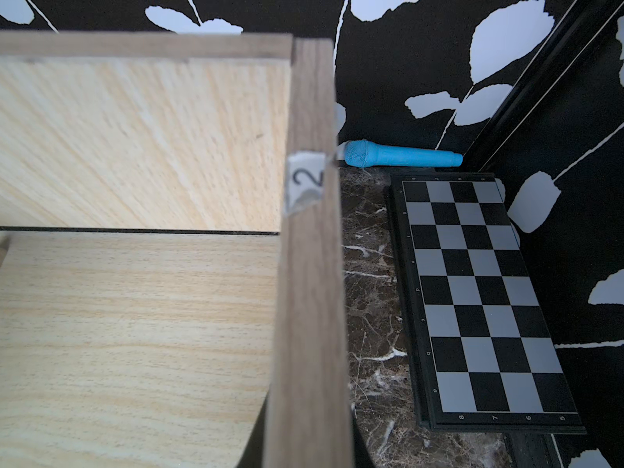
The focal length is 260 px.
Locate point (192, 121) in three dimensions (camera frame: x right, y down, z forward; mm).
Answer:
(-41, -36, 89)

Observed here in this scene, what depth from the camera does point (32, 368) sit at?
0.451ft

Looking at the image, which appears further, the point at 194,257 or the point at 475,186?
the point at 475,186

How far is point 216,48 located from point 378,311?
0.384m

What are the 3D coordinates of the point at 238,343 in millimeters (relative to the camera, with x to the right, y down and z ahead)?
(-44, 61, 152)

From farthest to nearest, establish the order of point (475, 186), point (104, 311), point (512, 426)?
point (475, 186), point (512, 426), point (104, 311)

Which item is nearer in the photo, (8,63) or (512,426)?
(8,63)

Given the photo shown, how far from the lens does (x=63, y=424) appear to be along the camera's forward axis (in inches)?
5.09

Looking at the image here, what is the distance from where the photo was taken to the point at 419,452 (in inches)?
12.89

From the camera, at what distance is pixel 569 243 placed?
36.9 centimetres

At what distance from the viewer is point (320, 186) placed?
0.069 meters

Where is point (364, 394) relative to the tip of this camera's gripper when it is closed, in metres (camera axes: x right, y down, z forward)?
(0.074, 0.150, 0.260)

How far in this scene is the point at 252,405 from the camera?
0.076m

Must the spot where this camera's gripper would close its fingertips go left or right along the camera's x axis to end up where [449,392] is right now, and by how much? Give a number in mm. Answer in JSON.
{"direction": "right", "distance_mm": 170}

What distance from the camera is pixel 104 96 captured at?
0.271 ft

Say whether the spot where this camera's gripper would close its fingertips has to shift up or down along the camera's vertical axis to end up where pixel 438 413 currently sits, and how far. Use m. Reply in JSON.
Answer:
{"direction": "down", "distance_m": 0.147}

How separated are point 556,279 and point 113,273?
52.8cm

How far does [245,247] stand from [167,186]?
0.229ft

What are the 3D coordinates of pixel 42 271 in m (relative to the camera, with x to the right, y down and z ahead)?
(-0.171, 0.022, 0.159)

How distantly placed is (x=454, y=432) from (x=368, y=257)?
243 mm

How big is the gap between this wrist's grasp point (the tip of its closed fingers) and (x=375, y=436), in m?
0.035

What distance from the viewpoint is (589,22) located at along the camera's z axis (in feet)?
1.078

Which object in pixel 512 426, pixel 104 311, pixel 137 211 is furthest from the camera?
pixel 512 426

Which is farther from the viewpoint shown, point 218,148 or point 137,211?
point 137,211

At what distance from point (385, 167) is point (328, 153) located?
48.0 centimetres

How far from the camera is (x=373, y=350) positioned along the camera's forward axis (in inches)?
14.85

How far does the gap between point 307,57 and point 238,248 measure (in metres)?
0.121
